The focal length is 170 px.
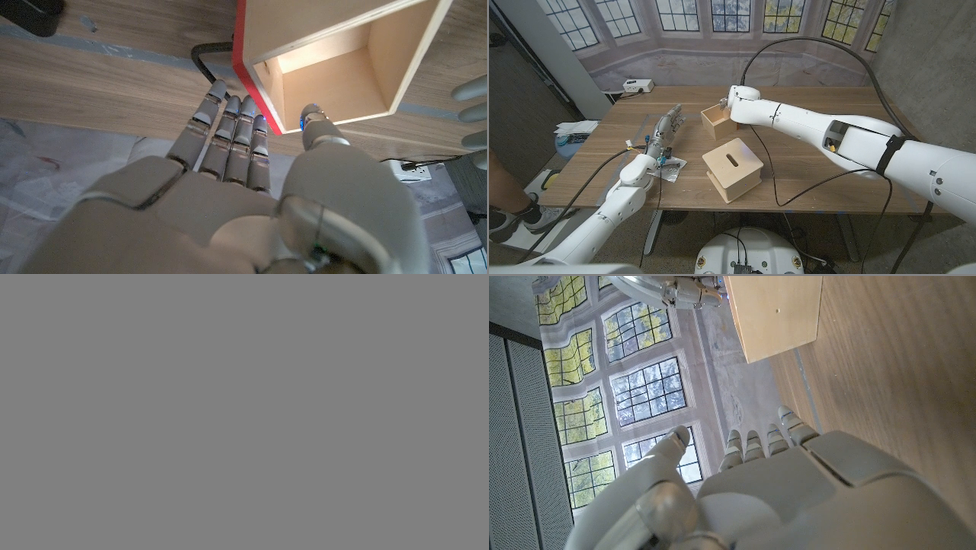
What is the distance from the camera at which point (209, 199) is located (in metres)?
0.065

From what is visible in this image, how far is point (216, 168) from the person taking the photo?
4.21 inches

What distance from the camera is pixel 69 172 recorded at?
0.381m

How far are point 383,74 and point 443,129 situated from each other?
1.133 feet

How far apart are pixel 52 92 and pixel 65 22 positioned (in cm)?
18.7

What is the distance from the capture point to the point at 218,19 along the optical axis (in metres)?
0.184

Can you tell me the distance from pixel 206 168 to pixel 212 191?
4.1cm

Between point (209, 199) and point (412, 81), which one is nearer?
point (209, 199)

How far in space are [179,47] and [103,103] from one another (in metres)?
0.222

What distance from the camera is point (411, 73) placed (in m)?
0.124

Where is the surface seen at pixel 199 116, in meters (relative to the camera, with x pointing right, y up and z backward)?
(-0.032, 0.017, -0.114)

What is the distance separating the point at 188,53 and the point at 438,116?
0.451 m

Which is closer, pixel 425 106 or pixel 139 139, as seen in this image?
pixel 425 106

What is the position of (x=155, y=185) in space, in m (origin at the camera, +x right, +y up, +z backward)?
(-0.035, -0.015, -0.065)

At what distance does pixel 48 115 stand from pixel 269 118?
1.638ft

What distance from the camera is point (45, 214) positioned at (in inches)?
13.56

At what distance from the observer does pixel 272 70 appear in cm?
18.2

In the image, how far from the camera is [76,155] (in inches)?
15.69

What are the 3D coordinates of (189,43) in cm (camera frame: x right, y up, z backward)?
(-7.0, 11.4, -20.8)

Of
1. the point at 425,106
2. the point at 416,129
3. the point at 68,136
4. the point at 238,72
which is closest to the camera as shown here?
the point at 238,72

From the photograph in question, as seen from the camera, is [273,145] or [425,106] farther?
[273,145]

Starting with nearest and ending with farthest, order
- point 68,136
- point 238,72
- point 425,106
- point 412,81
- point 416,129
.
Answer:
1. point 238,72
2. point 412,81
3. point 425,106
4. point 416,129
5. point 68,136

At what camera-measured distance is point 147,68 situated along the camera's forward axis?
24.6 cm
